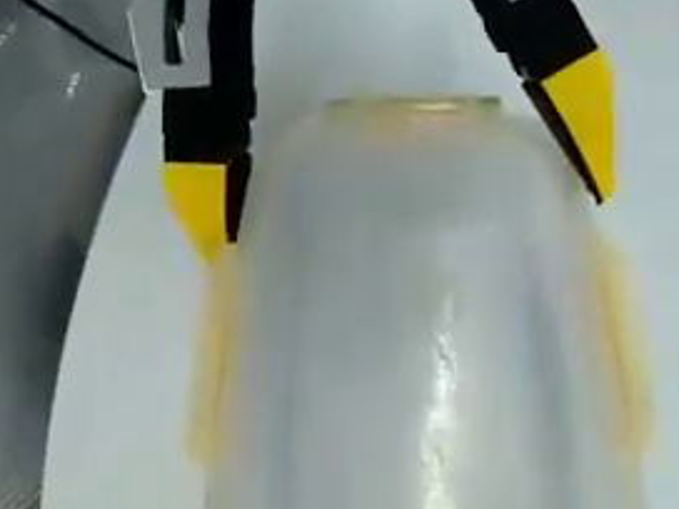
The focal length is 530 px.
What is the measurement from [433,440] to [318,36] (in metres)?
0.280

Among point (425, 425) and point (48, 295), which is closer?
point (425, 425)

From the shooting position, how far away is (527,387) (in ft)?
0.498

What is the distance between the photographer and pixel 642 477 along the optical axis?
0.160 metres

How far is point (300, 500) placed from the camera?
0.142 metres

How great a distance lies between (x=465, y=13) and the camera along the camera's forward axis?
0.334 metres

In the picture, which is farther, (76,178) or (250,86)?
(76,178)

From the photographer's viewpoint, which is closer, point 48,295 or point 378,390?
point 378,390

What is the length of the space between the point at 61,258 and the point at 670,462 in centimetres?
33.3

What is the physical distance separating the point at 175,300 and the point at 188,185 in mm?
101

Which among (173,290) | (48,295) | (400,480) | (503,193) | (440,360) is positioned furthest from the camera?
(48,295)

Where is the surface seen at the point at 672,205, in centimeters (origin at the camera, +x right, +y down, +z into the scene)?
(16.3, -2.9, 22.6)

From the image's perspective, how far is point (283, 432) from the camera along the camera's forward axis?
0.158 meters

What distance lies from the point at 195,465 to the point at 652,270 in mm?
212

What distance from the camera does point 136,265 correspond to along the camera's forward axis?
25.2cm

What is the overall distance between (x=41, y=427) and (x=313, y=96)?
0.773ft

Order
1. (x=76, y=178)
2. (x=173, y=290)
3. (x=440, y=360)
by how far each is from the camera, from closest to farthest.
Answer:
(x=440, y=360) < (x=173, y=290) < (x=76, y=178)

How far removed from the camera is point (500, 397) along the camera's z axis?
0.152 metres

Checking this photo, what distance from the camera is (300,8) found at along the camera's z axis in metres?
0.364

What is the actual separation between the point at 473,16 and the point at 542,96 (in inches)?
9.44

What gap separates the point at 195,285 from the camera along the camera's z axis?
23.8 centimetres

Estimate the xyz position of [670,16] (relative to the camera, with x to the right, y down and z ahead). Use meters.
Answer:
(0.246, -0.197, 0.325)

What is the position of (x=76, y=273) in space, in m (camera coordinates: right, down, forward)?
(-0.164, 0.007, 0.300)
